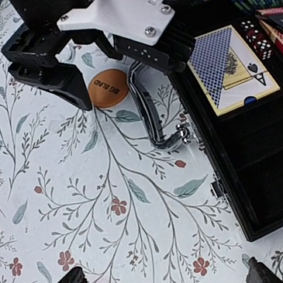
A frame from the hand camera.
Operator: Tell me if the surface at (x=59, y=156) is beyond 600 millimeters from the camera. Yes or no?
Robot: no
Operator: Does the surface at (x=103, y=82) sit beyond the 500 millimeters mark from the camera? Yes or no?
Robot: no
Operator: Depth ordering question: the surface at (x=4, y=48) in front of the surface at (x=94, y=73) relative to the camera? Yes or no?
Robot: yes
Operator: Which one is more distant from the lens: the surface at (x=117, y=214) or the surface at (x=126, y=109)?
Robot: the surface at (x=126, y=109)
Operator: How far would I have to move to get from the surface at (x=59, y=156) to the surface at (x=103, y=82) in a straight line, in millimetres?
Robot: about 93 millimeters
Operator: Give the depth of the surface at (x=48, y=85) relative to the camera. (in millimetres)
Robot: about 196 millimeters
